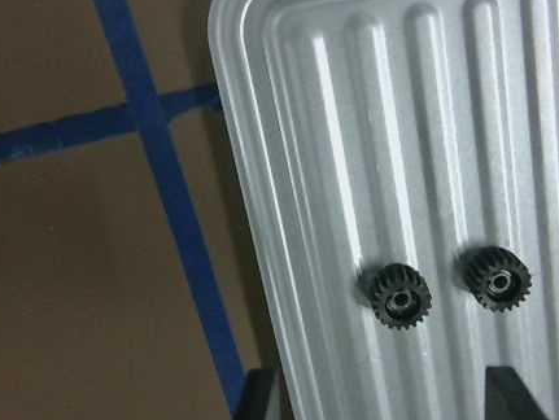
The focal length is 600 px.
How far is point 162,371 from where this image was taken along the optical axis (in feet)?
0.767

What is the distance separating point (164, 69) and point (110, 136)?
0.029 m

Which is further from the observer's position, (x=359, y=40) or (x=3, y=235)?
(x=3, y=235)

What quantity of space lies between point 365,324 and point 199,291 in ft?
0.207

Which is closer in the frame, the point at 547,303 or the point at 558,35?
the point at 558,35

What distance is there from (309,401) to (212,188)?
8.9 cm

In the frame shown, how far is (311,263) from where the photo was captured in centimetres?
22.0

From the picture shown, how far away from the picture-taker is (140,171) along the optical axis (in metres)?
0.210

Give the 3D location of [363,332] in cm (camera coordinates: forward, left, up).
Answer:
(23.0, -3.2, -4.7)

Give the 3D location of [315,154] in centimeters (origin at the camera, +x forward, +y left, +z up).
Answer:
(20.8, -1.3, 1.9)

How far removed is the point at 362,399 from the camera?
23.8 cm

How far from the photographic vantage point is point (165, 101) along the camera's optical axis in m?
0.203

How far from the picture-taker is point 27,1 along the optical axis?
19.3 cm

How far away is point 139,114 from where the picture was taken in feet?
0.669

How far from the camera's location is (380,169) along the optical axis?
21.0 centimetres

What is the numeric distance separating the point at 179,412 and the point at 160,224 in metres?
0.076

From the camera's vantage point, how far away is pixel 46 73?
0.199 metres

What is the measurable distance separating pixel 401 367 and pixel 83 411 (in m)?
0.122

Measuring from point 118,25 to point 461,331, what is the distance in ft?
0.540

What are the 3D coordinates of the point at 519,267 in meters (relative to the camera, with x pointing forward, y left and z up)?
(0.210, -0.086, -0.021)

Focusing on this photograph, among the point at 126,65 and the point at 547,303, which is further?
the point at 547,303
